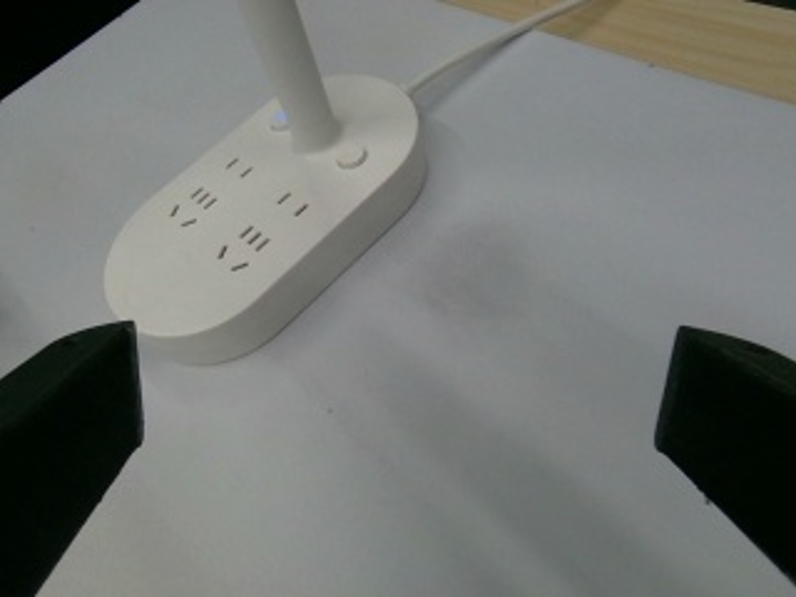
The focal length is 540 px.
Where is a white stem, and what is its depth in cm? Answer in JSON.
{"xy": [289, 68], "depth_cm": 23.0}
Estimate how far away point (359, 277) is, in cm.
25.9
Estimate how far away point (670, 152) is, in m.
0.25
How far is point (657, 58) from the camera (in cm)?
31.0
